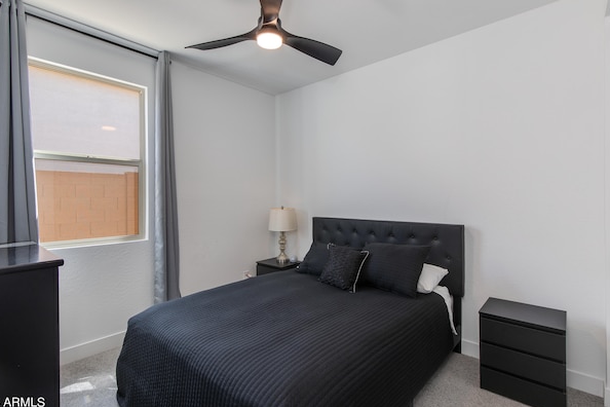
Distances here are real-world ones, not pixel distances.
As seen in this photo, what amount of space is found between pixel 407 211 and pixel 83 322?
3059mm

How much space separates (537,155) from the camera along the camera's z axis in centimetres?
241

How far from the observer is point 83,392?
7.09ft

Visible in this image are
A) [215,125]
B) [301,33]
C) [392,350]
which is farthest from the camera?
[215,125]

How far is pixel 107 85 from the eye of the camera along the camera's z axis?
2.83 meters

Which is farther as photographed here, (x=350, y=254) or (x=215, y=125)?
(x=215, y=125)

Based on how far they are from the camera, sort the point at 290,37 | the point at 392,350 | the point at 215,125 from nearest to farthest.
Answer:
1. the point at 392,350
2. the point at 290,37
3. the point at 215,125

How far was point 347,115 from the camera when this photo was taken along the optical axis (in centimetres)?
354

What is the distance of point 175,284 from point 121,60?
2.15 meters

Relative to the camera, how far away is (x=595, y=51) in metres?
2.19

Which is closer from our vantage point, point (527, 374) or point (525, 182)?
point (527, 374)

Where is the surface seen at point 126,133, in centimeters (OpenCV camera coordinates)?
(-170, -67, 297)

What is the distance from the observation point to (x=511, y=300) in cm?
251

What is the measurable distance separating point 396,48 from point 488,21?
2.45 ft

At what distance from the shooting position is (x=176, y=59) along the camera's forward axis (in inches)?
126

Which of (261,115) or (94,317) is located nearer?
(94,317)

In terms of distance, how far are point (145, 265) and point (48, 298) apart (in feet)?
5.42

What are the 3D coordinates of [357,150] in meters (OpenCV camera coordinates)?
(0.58, -0.58, 3.47)

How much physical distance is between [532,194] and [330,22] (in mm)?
2065

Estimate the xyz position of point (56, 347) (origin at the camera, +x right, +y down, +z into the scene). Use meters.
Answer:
(-1.18, 0.69, 1.48)

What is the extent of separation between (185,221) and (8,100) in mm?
1683

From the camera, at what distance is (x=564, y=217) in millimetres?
2306

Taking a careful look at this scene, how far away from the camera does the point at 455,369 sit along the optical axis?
8.16 feet
